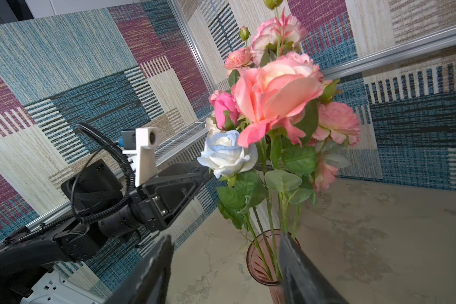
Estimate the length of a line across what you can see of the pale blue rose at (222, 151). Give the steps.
True size ≈ 7.2 cm
Edge pixels: (206, 139), (248, 170)
Size in the image = sqrt((248 - 206)^2 + (170 - 139)^2) = 52 px
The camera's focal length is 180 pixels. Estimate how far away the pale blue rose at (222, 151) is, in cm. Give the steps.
Distance = focal length * true size / size in the image = 180 * 7.2 / 52 = 24.9 cm
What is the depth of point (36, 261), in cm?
30.0
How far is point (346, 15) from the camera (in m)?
0.452
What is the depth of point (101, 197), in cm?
26.9
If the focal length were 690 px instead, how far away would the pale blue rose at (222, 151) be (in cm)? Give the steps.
Distance = focal length * true size / size in the image = 690 * 7.2 / 52 = 95.5 cm
